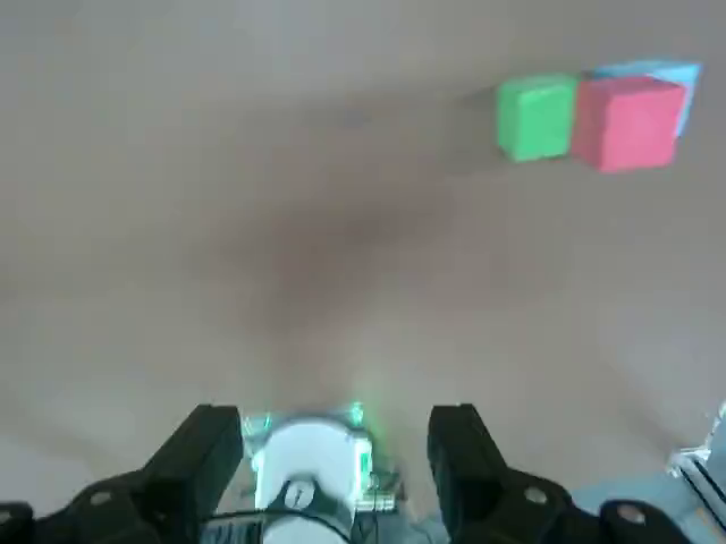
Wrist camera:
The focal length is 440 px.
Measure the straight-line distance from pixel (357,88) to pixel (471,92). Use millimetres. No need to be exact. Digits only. 111
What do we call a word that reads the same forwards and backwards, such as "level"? It is called a palindrome.
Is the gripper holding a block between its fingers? No, there is no block between the gripper's fingers.
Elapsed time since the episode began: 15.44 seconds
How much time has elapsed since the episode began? 15.44 seconds have elapsed since the episode began.
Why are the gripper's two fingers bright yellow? They aren't yellow; the gripper's two fingers are black.
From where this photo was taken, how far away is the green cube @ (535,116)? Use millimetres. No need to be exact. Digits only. 389
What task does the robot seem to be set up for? It seems to be set up for picking up or arranging small coloured blocks.
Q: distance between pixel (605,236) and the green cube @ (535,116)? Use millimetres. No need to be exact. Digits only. 214
